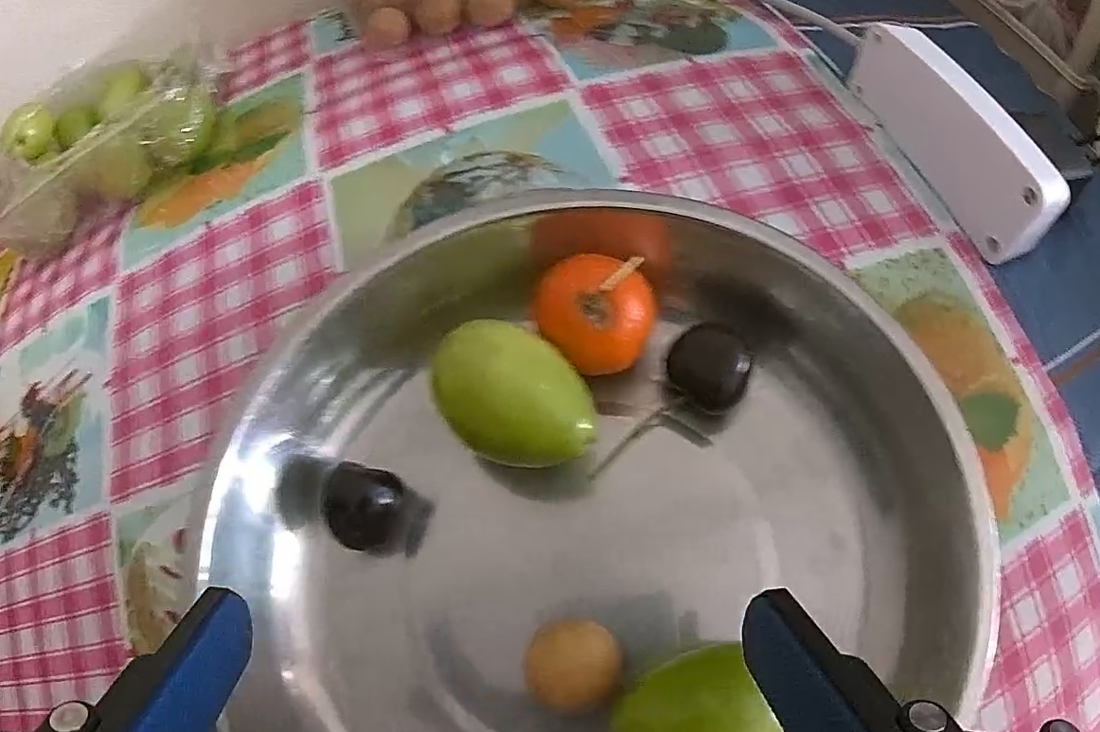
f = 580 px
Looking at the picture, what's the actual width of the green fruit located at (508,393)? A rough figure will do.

5 cm

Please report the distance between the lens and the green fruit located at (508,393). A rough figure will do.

15 cm

